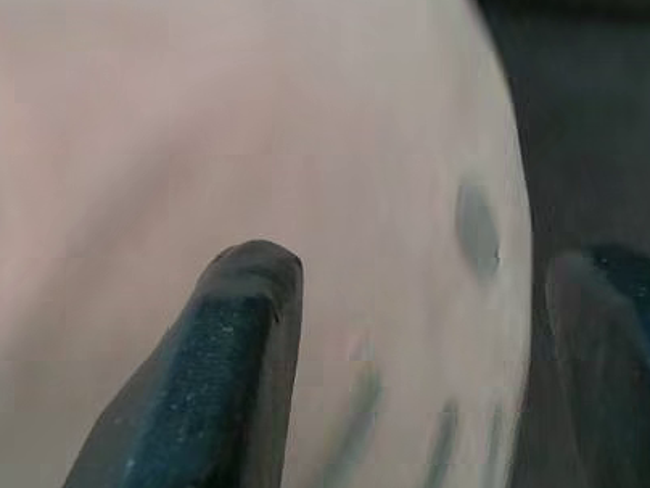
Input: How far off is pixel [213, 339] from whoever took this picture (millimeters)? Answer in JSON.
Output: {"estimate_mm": 70}
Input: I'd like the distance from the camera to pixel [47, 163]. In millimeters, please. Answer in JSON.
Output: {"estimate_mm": 124}
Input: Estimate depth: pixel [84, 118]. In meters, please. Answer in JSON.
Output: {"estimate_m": 0.13}
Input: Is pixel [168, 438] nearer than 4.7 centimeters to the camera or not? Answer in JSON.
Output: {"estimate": false}
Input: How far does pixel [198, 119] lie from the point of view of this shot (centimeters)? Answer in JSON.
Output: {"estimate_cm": 14}
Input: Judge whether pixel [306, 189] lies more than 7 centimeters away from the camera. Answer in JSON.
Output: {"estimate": true}
